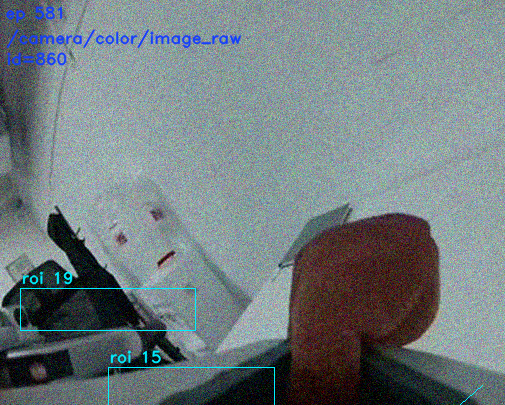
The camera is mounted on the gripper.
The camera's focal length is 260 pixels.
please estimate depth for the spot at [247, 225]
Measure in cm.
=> 110.3
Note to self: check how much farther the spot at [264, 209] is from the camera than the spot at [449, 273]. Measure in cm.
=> 72.5
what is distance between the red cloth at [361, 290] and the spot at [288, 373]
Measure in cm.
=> 4.3
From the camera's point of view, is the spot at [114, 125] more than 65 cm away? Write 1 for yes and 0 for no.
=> 1
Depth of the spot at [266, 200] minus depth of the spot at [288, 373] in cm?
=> 89.3
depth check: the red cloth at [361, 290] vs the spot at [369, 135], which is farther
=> spot at [369, 135]
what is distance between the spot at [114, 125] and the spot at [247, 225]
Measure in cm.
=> 95.3
